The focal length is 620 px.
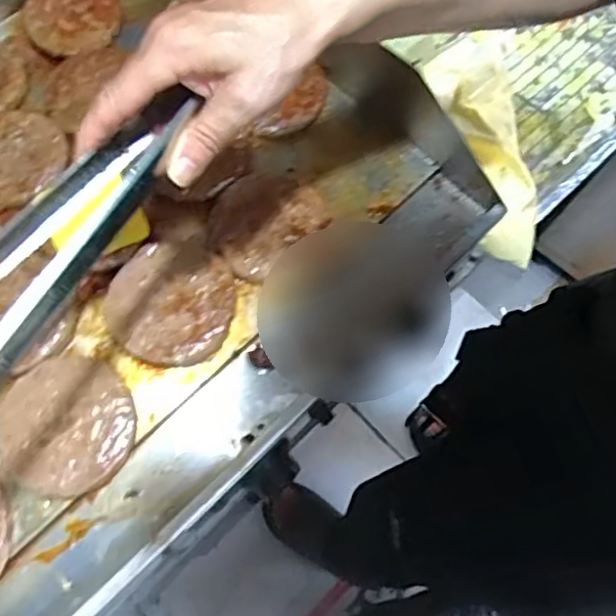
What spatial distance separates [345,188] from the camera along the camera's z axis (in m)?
0.524

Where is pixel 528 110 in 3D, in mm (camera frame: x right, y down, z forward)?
(244, -224, 730)

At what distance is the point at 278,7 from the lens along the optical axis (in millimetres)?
303

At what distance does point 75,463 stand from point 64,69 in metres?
0.348

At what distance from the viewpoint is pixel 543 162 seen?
27.95 inches

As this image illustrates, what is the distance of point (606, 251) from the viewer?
57.65 inches

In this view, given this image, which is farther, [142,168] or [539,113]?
[539,113]

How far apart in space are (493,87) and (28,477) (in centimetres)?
58.2

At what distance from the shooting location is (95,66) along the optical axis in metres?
0.532

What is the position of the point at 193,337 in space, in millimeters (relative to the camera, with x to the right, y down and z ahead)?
(-87, 22, 463)

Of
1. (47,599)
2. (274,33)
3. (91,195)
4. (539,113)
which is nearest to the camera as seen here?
(274,33)

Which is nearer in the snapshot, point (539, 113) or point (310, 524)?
point (539, 113)

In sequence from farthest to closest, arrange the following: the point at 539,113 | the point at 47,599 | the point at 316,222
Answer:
the point at 539,113, the point at 316,222, the point at 47,599

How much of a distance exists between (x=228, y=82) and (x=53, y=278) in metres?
0.128

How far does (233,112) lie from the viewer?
1.006 ft

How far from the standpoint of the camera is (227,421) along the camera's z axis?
46.6 cm

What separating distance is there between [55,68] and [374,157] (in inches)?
11.71

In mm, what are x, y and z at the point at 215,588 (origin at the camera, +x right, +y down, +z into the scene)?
(-179, 529, 1176)

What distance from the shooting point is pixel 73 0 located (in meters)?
0.552

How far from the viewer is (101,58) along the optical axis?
0.532 m

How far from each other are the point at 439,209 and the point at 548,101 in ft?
0.957

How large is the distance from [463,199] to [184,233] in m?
0.237

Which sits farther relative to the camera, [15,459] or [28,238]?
[15,459]
